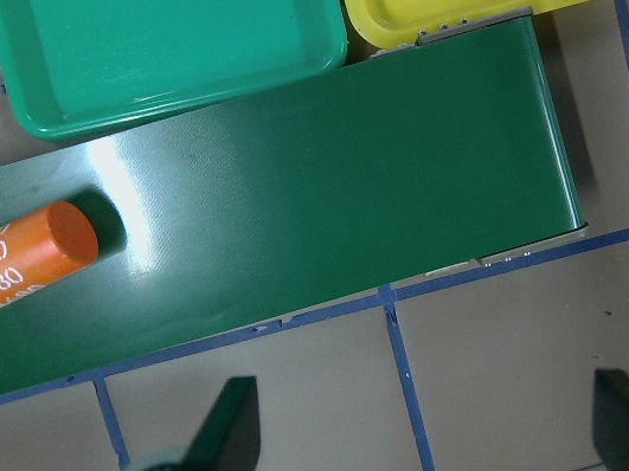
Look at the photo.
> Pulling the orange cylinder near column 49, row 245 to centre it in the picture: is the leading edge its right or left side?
Right.
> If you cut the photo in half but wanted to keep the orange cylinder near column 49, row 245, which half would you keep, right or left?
Left.
